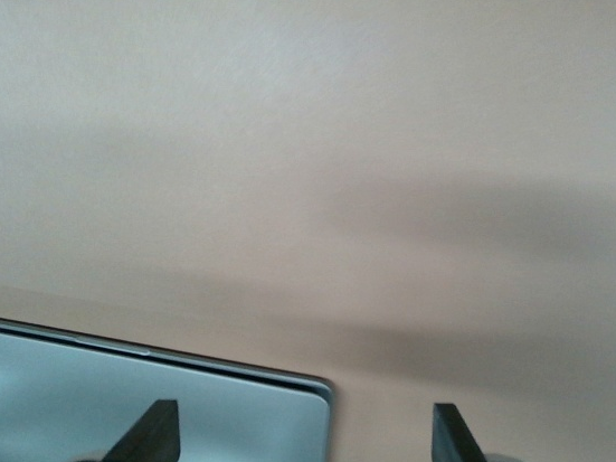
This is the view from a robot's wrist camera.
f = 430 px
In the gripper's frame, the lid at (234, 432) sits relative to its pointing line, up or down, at 3.0 in down.
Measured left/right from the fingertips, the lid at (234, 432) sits 2.3 in to the left.
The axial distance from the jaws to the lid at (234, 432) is 4.8 in.
